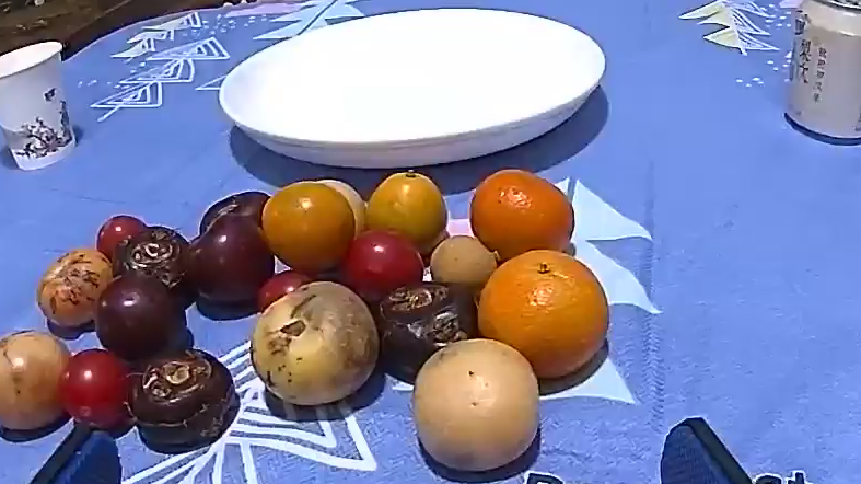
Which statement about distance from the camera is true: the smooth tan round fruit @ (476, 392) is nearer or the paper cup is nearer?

The smooth tan round fruit is nearer.

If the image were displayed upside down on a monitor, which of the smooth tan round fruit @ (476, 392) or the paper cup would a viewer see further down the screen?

The paper cup.

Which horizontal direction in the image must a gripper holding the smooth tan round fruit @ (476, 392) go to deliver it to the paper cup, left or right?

Left.

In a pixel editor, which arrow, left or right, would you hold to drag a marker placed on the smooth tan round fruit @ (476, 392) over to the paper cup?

Left.

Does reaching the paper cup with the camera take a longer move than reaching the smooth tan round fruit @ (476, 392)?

Yes.

